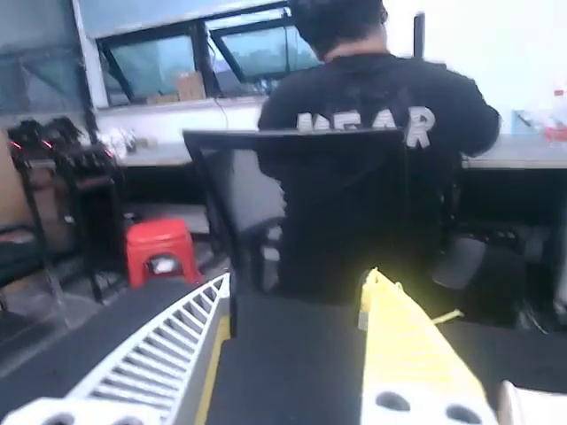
At what distance from the camera does the surface at (x=159, y=201) appear (centimeters)?
255 centimetres.
How far does the surface at (x=46, y=43) lie from the point of view of this shot (centimeters)?
281 centimetres.
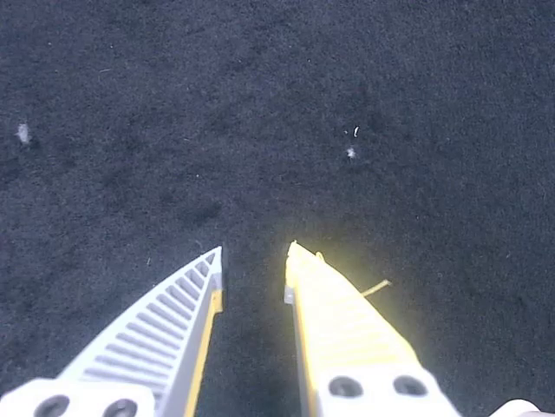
At what distance from the camera does the surface at (x=452, y=136) appear (centimeters)?
26 centimetres.
How far does the surface at (x=499, y=72) lie from the point of view of this shot (centimeters)?
29 centimetres.
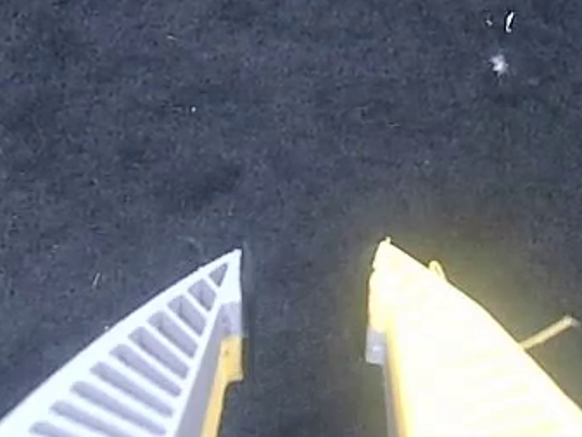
At what distance from the camera does the surface at (x=101, y=114) appear (centimeters)?
19 centimetres.
How far does the surface at (x=565, y=173) lie from the point of view of this shot (centimeters)?
22 centimetres.
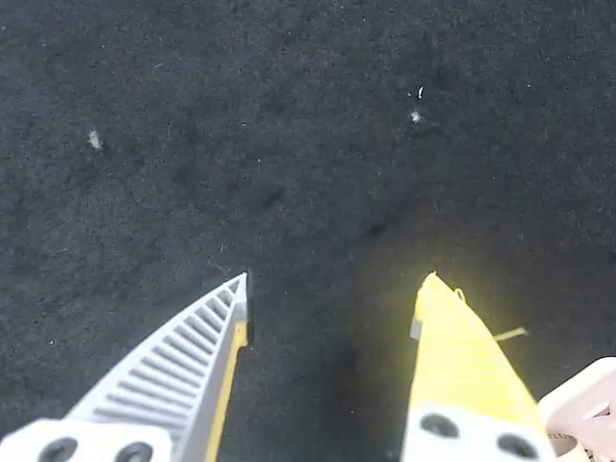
At what distance from the camera does the surface at (x=361, y=327) appear (centimeters)?
22 centimetres.
How far does the surface at (x=507, y=414) lie from the point of view of this shot (centimeters)?
8 centimetres.
